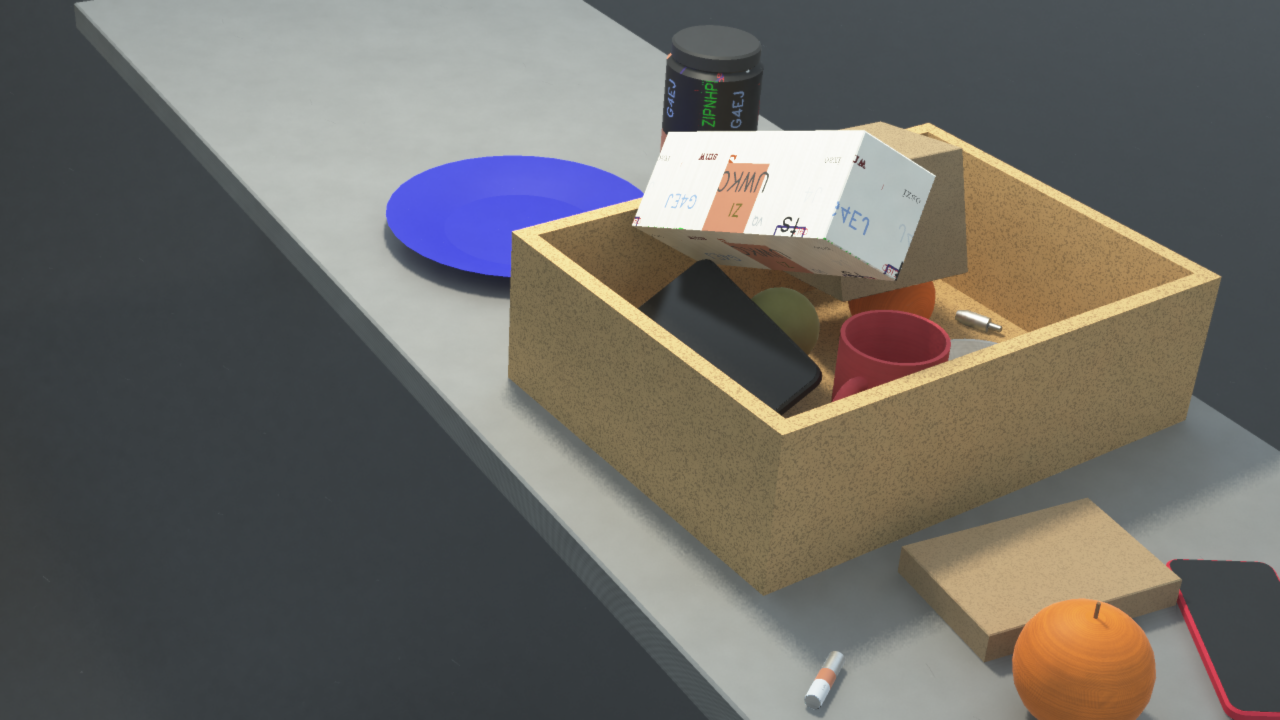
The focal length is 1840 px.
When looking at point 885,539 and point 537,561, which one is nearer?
point 885,539

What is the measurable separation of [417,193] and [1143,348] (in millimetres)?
627

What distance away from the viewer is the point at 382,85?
5.918 feet

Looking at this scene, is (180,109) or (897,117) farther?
(897,117)

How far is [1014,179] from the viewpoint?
1419 mm

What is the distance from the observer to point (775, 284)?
4.790 feet

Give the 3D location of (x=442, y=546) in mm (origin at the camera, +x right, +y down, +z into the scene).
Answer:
(-240, 227, 2242)

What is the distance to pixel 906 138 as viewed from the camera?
1.357 m

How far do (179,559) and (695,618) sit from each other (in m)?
1.215

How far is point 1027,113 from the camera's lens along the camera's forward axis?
11.542ft

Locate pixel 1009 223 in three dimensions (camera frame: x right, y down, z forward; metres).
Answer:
(0.288, -0.106, 1.436)

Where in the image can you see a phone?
(734,335)

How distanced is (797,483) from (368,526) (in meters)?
1.236

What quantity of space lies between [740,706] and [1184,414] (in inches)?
18.82

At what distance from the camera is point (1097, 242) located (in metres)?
1.366

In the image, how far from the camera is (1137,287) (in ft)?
4.414

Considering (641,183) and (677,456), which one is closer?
(677,456)

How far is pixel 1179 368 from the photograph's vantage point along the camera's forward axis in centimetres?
131.9
